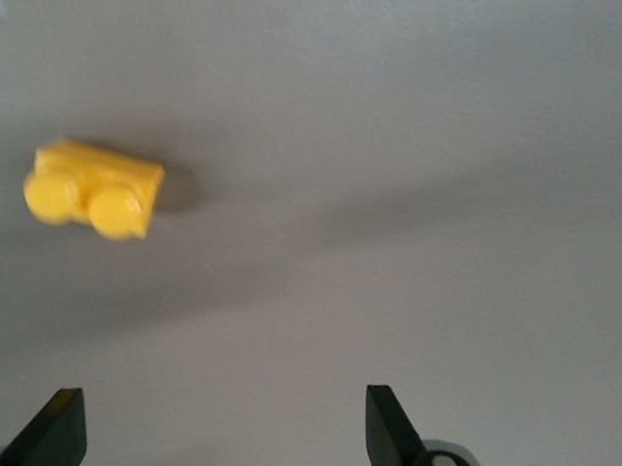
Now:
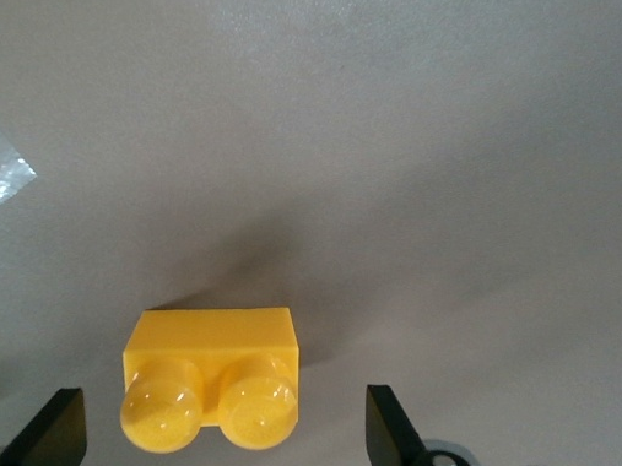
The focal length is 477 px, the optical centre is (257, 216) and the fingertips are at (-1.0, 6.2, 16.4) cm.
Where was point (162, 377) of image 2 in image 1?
[60, 173]
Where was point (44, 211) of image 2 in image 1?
[6, 44]
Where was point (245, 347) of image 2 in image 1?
[122, 175]
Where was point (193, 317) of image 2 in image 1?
[94, 149]
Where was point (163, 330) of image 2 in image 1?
[70, 149]
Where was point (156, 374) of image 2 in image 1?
[56, 171]
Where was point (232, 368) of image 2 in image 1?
[108, 183]
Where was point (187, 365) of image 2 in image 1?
[78, 172]
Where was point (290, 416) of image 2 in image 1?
[135, 221]
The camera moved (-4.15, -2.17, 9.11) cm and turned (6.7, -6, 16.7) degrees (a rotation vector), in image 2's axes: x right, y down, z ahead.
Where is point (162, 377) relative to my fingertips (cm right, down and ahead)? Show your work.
Match in image 1: (60, 173)
Lens distortion: small
Without the rotation = (60, 173) rotated by (-6.7, 6, -16.7) degrees = (119, 278)
Parallax in y = 278 - 377 = -99 px
Pixels from centre = 278 - 216 = 62 px
Depth = (focal length * move down - pixels from centre * move ahead) / parallax = (477 * (-2.17) - 62 * 9.11) / (-99) = (-1035.09 - 564.82) / (-99) = -1599.91 / (-99) = 16.2 cm
Right of the camera = (x - centre x) * depth / focal length = (162 - 257) * 16.2 / 477 = -3.2 cm
Down from the camera = (y - centre y) * depth / focal length = (377 - 216) * 16.2 / 477 = 5.5 cm
Offset = (right, down, depth) - fingertips = (-3.2, 5.5, 16.2) - (-1.0, 6.2, 16.4) = (-2.2, -0.7, -0.2) cm
Between the fingers? maybe
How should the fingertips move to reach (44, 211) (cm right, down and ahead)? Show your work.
Match in image 1: (6, 44)
Lens distortion: small
Without the rotation = (6, 44) rotated by (-6.7, 6, -16.7) degrees = (44, 176)
Parallax in y = 176 - 211 = -35 px
Pixels from centre = 176 - 216 = -40 px
Depth = (focal length * move down - pixels from centre * move ahead) / parallax = (477 * (-2.17) - (-40) * 9.11) / (-35) = (-1035.09 - (-364.4)) / (-35) = -670.69 / (-35) = 19.2 cm
Right of the camera = (x - centre x) * depth / focal length = (44 - 257) * 19.2 / 477 = -8.6 cm
Down from the camera = (y - centre y) * depth / focal length = (211 - 216) * 19.2 / 477 = -0.2 cm
Offset = (right, down, depth) - fingertips = (-8.6, -0.2, 19.2) - (-1.0, 6.2, 16.4) = (-7.6, -6.4, 2.8) cm
Between the fingers? no
